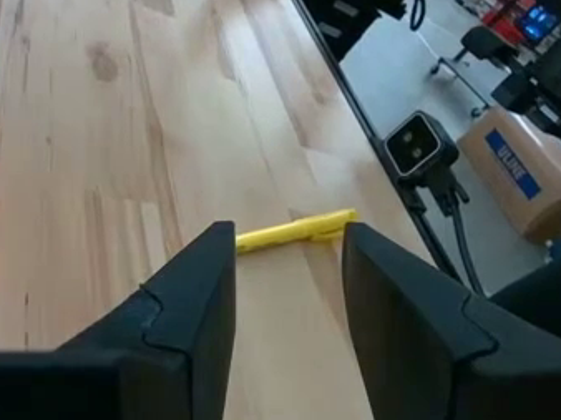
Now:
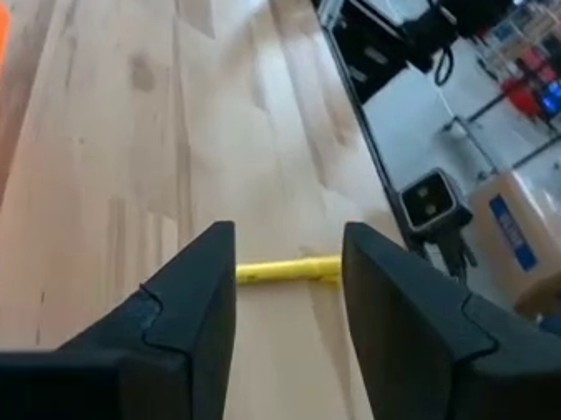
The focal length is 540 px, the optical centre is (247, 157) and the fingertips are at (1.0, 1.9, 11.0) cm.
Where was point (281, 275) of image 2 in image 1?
[271, 241]
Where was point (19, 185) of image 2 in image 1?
out of view
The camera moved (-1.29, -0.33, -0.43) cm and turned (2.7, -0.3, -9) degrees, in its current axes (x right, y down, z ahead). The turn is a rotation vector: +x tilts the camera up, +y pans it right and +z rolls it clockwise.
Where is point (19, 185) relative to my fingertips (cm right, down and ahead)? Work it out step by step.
Same point in image 1: out of view, so can't triangulate
Depth ≈ 23.8 cm
Right of the camera ≈ -10.2 cm
Down from the camera ≈ 1.2 cm
From the fingertips = (right, down, depth) - fingertips = (-10.2, 1.2, 23.8) - (1.0, 1.9, 11.0) = (-11.2, -0.7, 12.8) cm
Between the fingers? no
